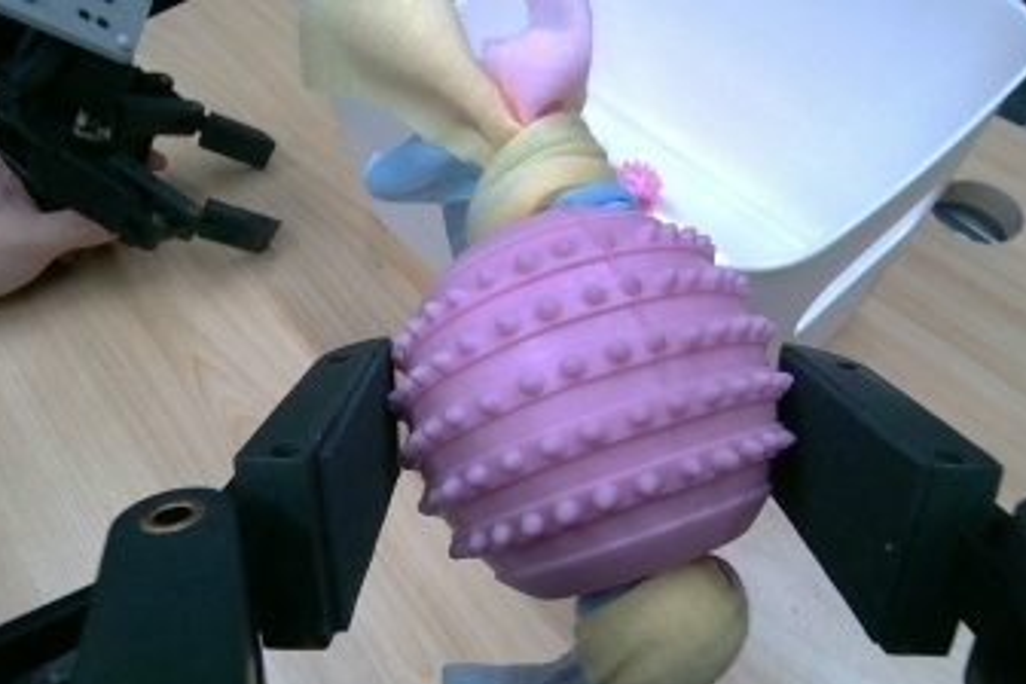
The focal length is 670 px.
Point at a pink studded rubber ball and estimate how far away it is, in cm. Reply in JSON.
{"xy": [590, 389], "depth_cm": 7.8}
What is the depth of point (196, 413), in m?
0.329
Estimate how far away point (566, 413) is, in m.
0.078
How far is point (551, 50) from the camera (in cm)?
10.2
